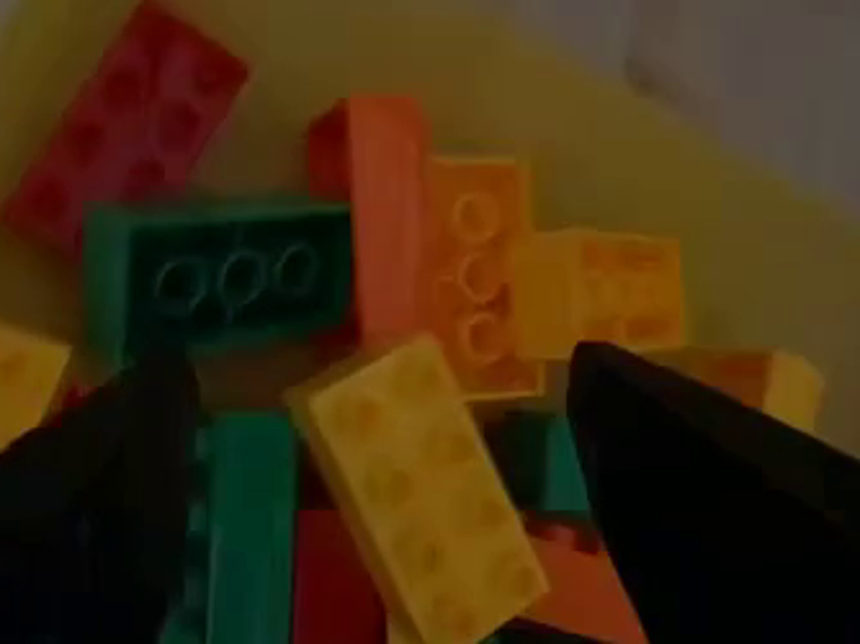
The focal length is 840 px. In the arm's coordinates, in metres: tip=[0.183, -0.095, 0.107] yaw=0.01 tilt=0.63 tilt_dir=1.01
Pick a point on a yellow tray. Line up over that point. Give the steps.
Yellow tray: at (724, 155)
Going straight down, the gripper lands at: (213, 385)
Gap right in the picture ≈ 0.184 m
Gap up in the picture ≈ 0.077 m
Picture right, in the arm's axes = (cos(yaw), sin(yaw)) = (cos(0.01), sin(0.01)) = (1.000, 0.010)
Picture up, in the arm's axes = (-sin(yaw), cos(yaw)) = (-0.010, 1.000)
Move = gap right * picture right + gap up * picture up = 0.184 * (1.000, 0.010) + 0.077 * (-0.010, 1.000) = (0.183, 0.079) m
Target = tip + move = (0.183, -0.095) + (0.183, 0.079) = (0.366, -0.016) m
Distance to move = sqrt(0.183^2 + 0.079^2) = 0.199 m
Lined up before moving (within 0.02 m)? 0.199 >= 0.02, so no
